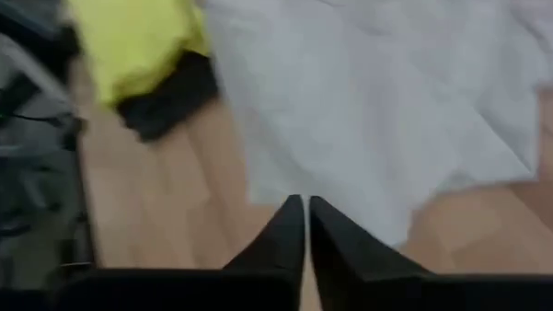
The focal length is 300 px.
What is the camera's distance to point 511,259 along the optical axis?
22.5 centimetres

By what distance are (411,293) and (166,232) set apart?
14.81 inches

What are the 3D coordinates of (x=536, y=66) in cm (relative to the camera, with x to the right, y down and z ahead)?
(21.9, -7.5, 25.0)

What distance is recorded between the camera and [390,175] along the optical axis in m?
0.234

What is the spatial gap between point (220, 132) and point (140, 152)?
0.455 feet

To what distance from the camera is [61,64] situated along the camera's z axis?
1.860ft

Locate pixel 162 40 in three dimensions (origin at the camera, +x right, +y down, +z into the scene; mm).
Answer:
(-135, -136, 353)

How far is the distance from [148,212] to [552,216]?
0.413m

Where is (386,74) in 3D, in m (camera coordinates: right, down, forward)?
(0.094, -0.068, 0.255)

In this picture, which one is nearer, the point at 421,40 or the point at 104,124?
the point at 421,40

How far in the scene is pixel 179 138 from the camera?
1.324 ft

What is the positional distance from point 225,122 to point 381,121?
0.200m

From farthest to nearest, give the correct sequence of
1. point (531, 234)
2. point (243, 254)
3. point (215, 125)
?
point (215, 125)
point (531, 234)
point (243, 254)

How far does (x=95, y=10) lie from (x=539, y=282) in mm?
494

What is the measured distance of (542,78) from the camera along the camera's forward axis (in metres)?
0.247

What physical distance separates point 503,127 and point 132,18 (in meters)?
0.412

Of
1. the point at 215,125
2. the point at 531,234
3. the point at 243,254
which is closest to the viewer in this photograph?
the point at 243,254

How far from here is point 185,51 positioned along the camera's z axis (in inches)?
15.41

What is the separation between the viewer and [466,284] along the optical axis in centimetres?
3.5

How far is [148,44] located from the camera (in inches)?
14.20

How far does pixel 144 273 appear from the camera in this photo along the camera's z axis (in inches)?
1.40

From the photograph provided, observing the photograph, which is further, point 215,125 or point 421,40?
point 215,125

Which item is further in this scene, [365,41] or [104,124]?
[104,124]
